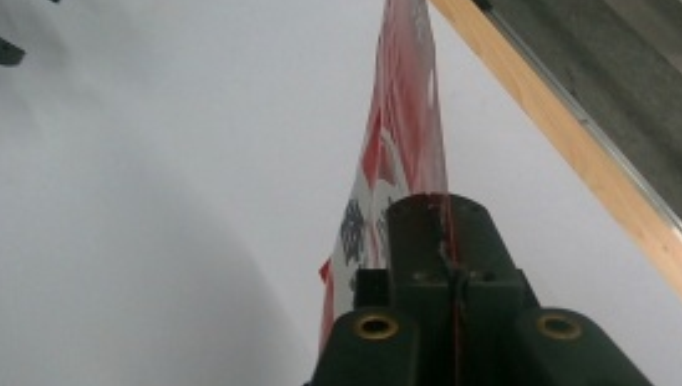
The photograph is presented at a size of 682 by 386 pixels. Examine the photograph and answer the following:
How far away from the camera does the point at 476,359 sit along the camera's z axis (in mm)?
78

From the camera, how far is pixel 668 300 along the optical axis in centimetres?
42.3

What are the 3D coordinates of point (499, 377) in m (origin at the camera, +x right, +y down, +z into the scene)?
(0.023, 0.027, 0.075)

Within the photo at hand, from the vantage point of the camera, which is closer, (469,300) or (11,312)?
(469,300)

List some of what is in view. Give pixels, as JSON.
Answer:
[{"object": "packet", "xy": [401, 135]}]

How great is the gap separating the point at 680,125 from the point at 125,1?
4.666ft

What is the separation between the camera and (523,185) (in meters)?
0.459

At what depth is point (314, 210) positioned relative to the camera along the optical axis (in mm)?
424

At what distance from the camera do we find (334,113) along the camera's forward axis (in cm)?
47.2

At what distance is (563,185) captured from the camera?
0.464 meters

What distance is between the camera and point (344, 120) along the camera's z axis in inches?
18.49

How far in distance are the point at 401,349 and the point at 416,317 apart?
0.014m

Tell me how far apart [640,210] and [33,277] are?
494 mm

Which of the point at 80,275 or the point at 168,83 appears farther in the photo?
the point at 168,83

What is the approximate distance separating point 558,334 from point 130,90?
450 mm

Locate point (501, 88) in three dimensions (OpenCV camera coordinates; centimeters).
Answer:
(15.4, -10.0, 50.8)

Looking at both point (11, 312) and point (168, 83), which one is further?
point (168, 83)

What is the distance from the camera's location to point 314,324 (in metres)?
0.381
